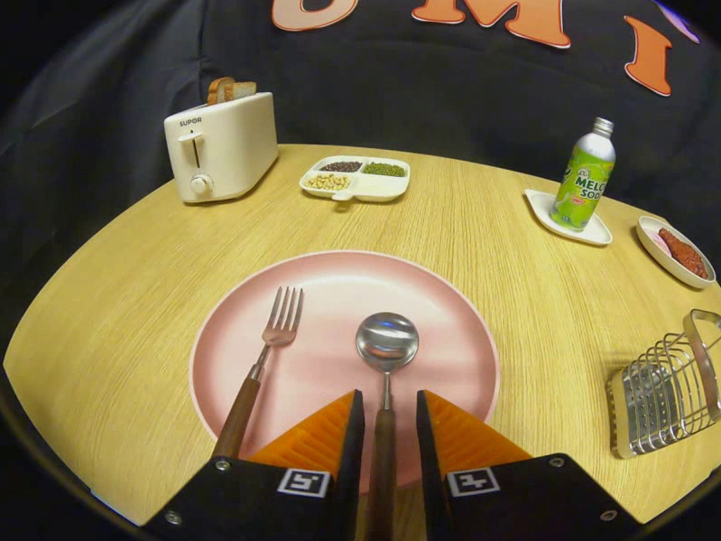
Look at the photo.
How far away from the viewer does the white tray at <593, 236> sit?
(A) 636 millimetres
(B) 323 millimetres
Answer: (B)
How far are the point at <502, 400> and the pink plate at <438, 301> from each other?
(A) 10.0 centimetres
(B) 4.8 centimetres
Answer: (A)
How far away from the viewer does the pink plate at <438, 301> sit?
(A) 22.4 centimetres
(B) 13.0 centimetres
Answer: (A)
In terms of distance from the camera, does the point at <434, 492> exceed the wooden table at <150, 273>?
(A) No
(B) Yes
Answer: (A)
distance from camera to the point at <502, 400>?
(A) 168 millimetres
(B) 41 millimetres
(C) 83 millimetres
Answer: (A)
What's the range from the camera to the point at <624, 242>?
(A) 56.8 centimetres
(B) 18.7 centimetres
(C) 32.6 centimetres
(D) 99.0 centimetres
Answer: (C)
